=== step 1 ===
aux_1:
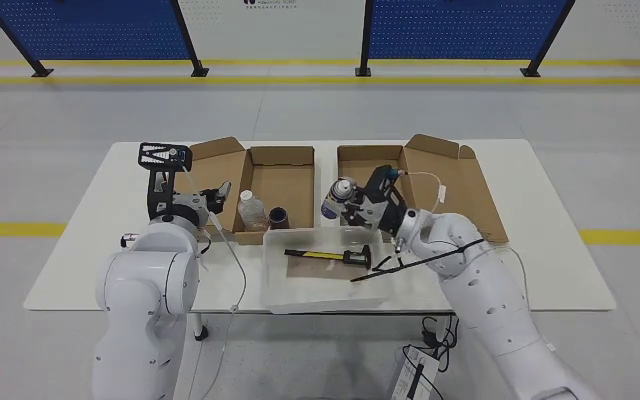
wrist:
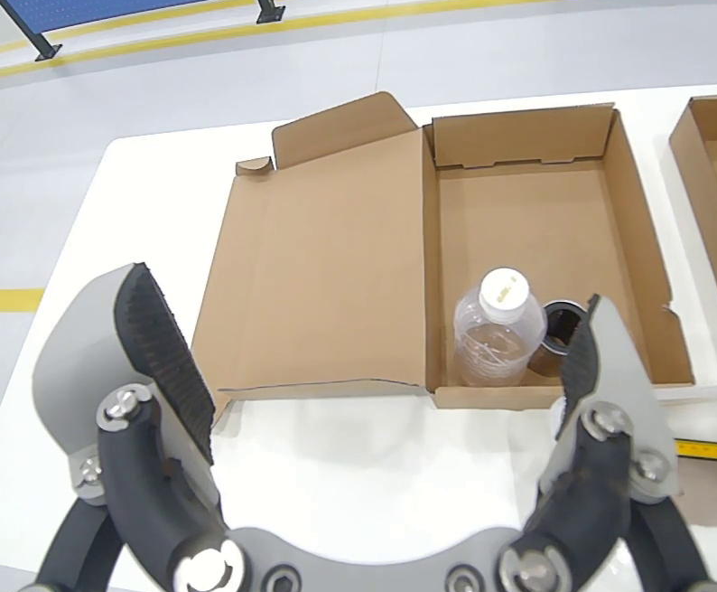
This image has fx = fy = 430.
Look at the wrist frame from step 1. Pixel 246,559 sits 6.3 cm from the camera.
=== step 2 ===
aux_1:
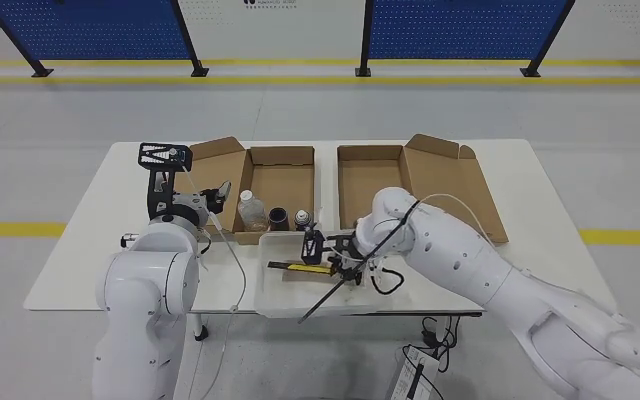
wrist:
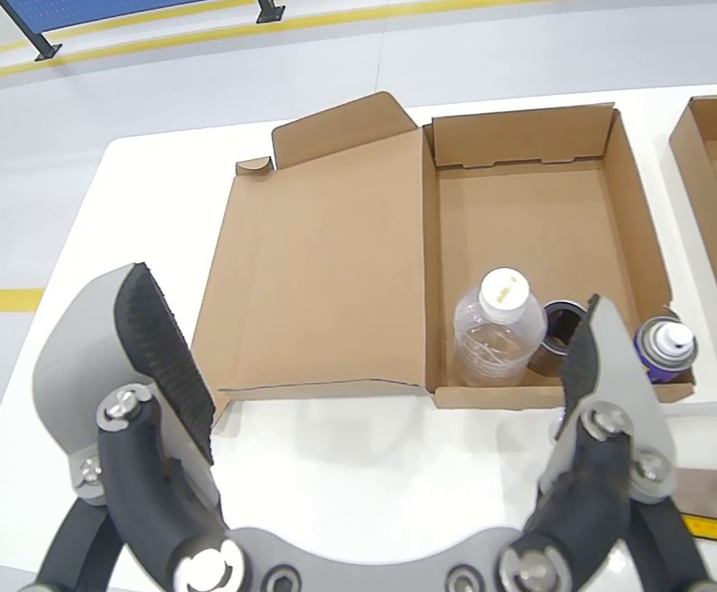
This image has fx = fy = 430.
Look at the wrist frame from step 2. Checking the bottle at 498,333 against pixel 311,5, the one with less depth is the bottle at 498,333.
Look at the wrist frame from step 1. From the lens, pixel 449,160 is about 52.8 cm away.
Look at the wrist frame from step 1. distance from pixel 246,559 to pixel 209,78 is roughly 242.2 cm
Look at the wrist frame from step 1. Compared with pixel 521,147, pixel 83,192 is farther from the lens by 136.8 cm.
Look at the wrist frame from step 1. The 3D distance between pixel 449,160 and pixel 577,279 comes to 21.1 cm.
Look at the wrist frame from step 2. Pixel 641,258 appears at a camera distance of 40.4 cm.
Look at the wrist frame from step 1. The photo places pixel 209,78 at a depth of 210.1 cm.
